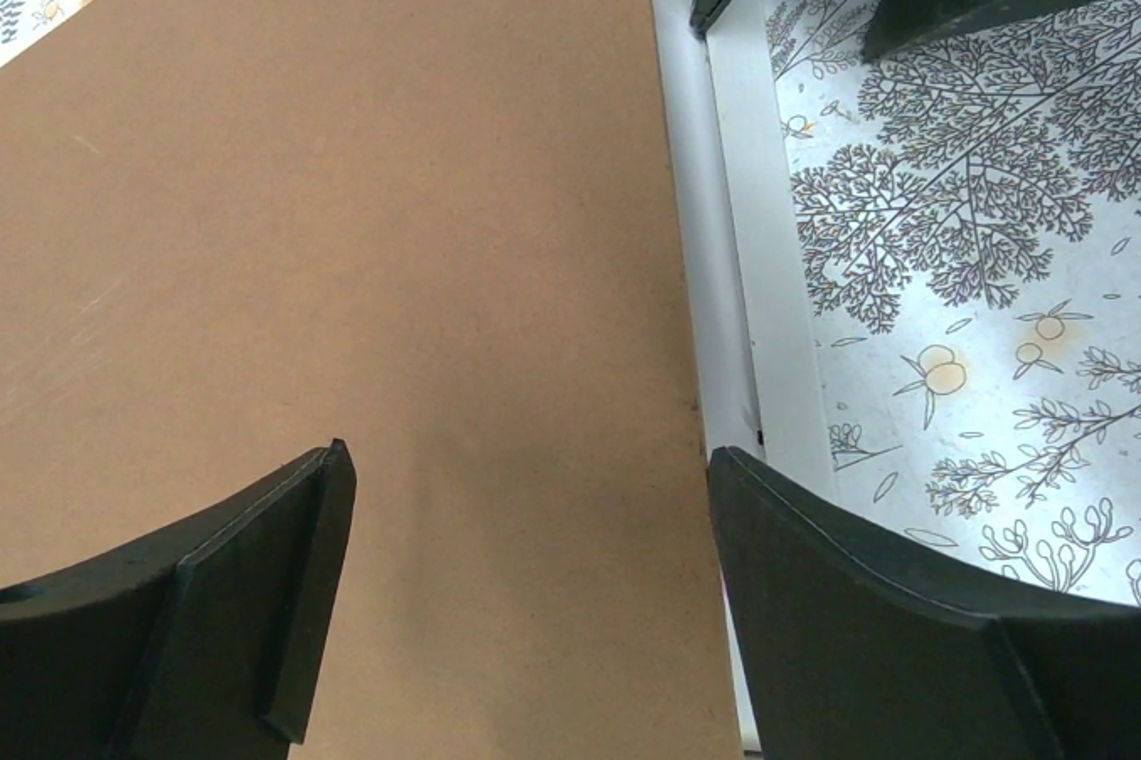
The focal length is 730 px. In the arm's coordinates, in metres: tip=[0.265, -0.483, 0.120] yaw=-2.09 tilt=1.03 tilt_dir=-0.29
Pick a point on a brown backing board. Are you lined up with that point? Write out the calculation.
Brown backing board: pixel (305, 226)
Going straight down, the gripper lands at: (617, 452)
Offset right in the image ~ -0.123 m
Offset up in the image ~ 0.086 m
Image right, in the arm's axes = (cos(yaw), sin(yaw)) = (cos(-2.09), sin(-2.09)) = (-0.496, -0.868)
Image up, in the arm's axes = (-sin(yaw), cos(yaw)) = (0.868, -0.496)
Move = offset right * image right + offset up * image up = -0.123 * (-0.496, -0.868) + 0.086 * (0.868, -0.496) = (0.136, 0.064) m
Target = tip + move = (0.265, -0.483) + (0.136, 0.064) = (0.401, -0.419) m
Distance to move = sqrt(0.136**2 + 0.064**2) = 0.150 m
Lined up (within 0.02 m)? 0.150 >= 0.02, so no
